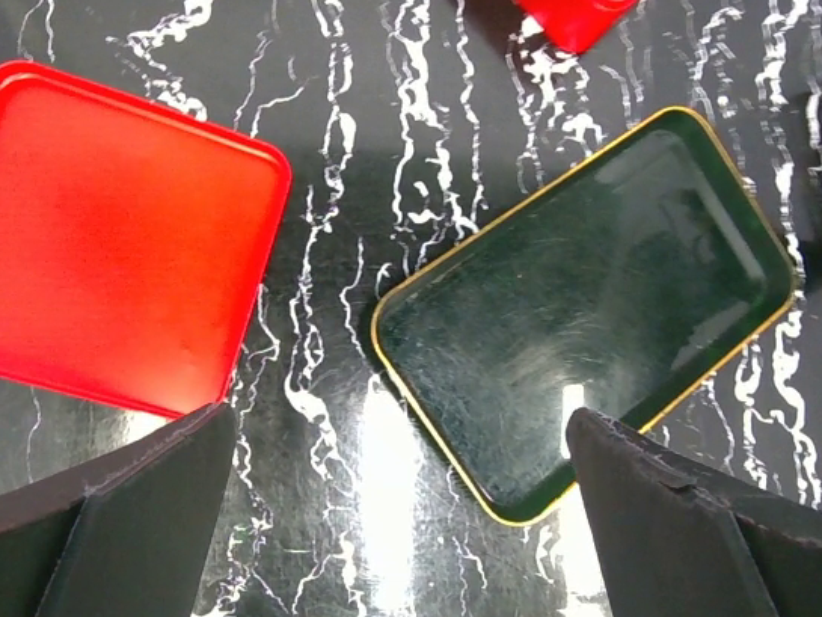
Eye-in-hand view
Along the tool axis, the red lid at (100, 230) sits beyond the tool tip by 0.208 meters.
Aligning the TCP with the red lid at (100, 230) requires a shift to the left.
